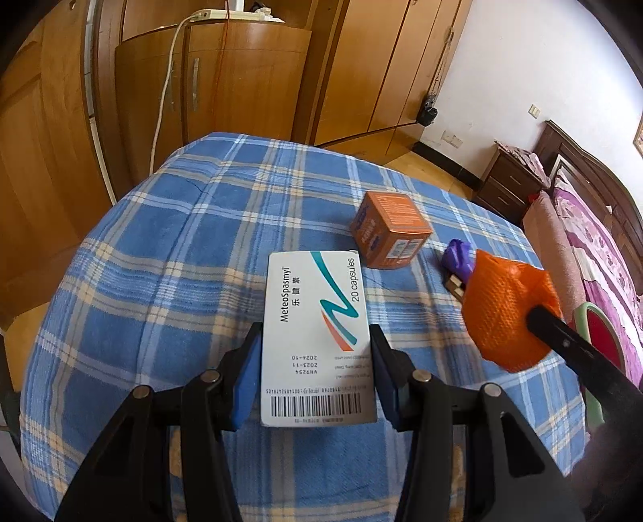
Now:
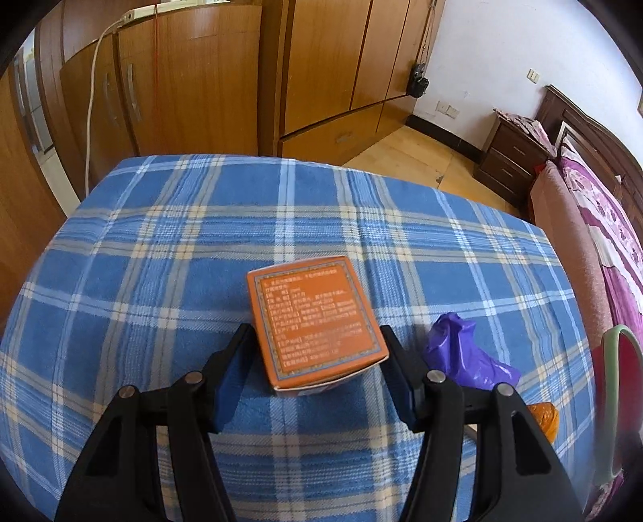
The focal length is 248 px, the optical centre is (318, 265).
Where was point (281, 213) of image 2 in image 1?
[353, 184]
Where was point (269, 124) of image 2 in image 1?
[302, 135]
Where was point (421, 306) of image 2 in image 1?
[437, 242]
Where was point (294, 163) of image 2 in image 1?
[354, 159]
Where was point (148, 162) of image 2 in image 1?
[243, 138]
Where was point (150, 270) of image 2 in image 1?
[272, 198]
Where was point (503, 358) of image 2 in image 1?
hidden
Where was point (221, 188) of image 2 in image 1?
[310, 163]
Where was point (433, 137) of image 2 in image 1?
[436, 164]
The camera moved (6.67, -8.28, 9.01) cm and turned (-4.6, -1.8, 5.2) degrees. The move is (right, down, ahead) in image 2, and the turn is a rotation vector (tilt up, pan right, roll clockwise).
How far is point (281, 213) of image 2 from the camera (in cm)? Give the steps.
In image 1: (353, 184)
Lens distortion: small
Without the rotation = (353, 184) rotated by (4.6, 1.8, -5.2) degrees = (353, 158)
Disparity in x = 353 − 281 = 72 px
Pixels from centre = 353 − 318 = 35 px
Depth = (focal length × move right − pixels from centre × move ahead) ÷ disparity = (248 × 6.67 − 35 × 9.01) ÷ 72 = (1654.16 − 315.35) ÷ 72 = 1338.81 ÷ 72 = 18.6 cm
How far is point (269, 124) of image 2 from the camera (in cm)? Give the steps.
In image 1: (302, 135)
Lens distortion: too large to triangulate
Depth ≈ 60.8 cm
